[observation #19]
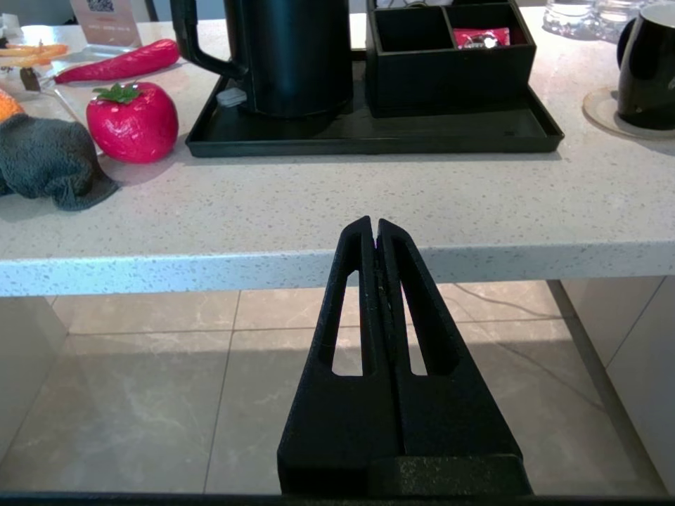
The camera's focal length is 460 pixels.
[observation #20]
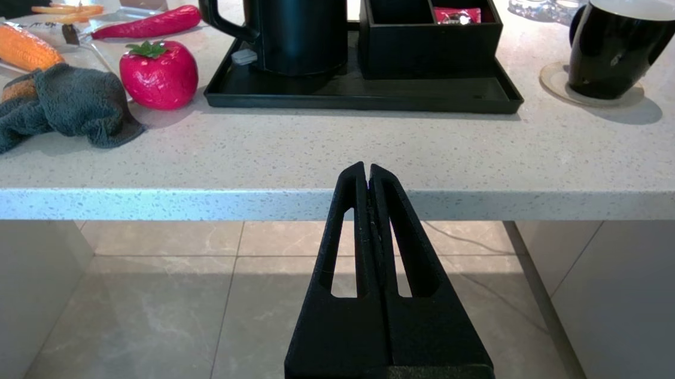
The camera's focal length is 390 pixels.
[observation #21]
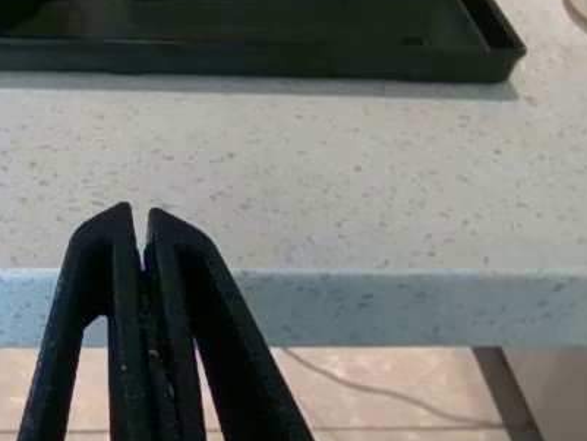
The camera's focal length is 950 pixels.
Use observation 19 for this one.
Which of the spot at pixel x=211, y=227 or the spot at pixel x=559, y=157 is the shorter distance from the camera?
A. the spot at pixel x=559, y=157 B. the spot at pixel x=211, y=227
B. the spot at pixel x=211, y=227
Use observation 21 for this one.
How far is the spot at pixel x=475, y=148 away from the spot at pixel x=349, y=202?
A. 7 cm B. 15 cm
A. 7 cm
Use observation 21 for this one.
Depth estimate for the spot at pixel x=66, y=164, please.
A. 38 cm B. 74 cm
A. 38 cm
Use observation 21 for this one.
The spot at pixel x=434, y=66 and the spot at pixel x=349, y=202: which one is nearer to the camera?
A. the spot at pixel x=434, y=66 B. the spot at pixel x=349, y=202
B. the spot at pixel x=349, y=202
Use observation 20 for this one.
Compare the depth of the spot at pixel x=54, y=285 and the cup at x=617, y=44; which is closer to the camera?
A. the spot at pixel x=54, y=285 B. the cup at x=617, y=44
B. the cup at x=617, y=44
